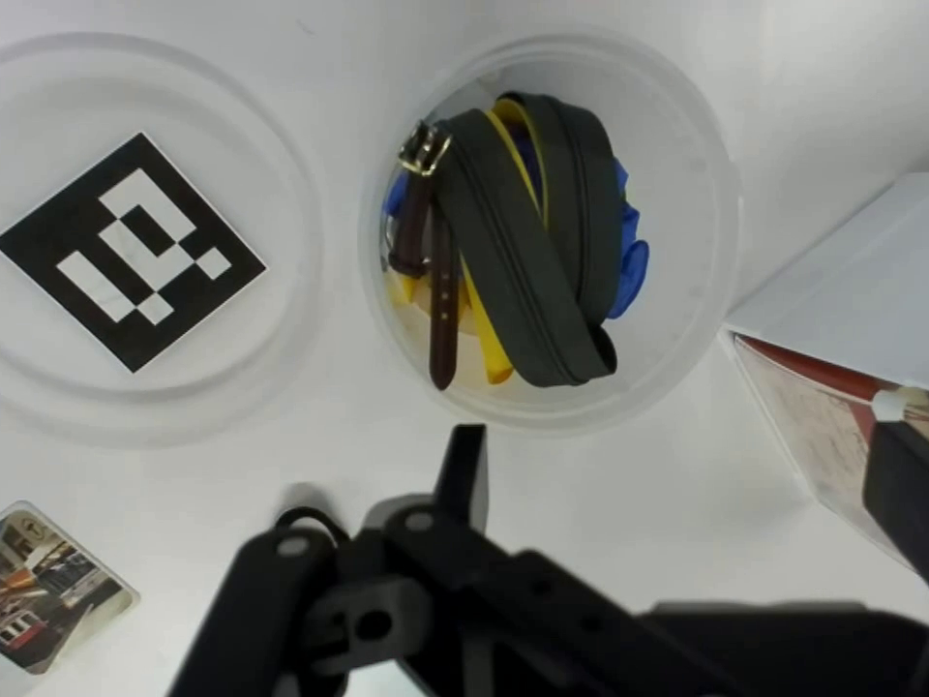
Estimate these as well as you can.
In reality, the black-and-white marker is 58 mm wide.
